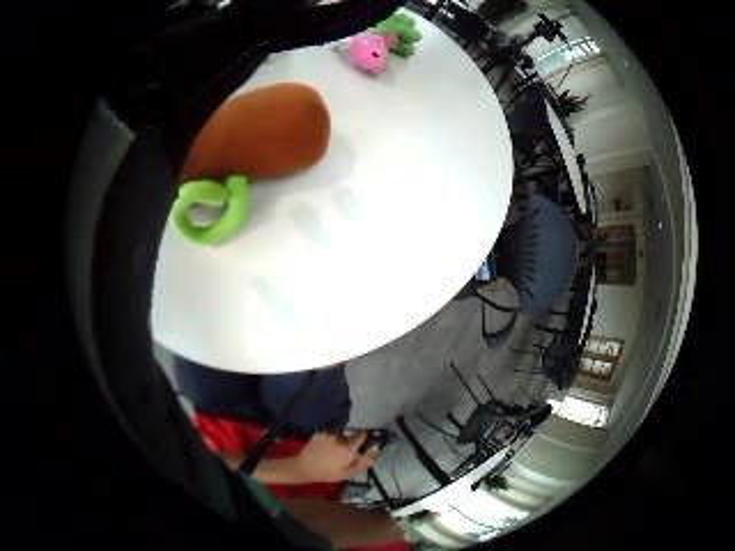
[INFO] sensor-to-surface at (318, 265) distance: 18.4cm
[INFO] extra depth of the surface at (465, 219) over the surface at (389, 171): 4.2cm
[INFO] the surface at (458, 226) depth: 25.0cm
[INFO] the surface at (389, 171) / the surface at (446, 219) distance: 11.0cm
[INFO] range to the surface at (439, 262): 23.9cm
